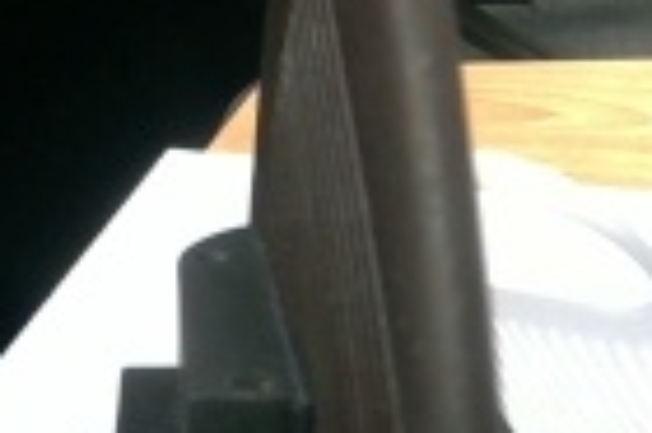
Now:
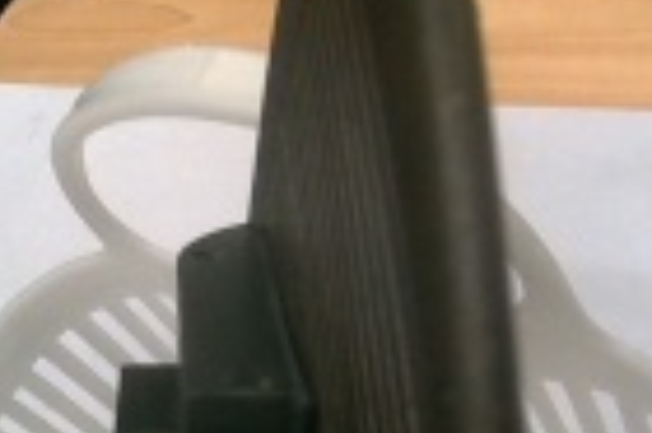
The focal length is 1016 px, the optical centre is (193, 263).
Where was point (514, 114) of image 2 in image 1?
out of view
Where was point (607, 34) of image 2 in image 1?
out of view
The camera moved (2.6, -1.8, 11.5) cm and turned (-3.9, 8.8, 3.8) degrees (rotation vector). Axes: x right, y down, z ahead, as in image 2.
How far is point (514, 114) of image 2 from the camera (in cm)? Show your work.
Match in image 1: out of view, so can't triangulate
Depth: about 29.0 cm
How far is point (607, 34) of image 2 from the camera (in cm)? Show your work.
Match in image 1: out of view, so can't triangulate
Depth: about 31.7 cm
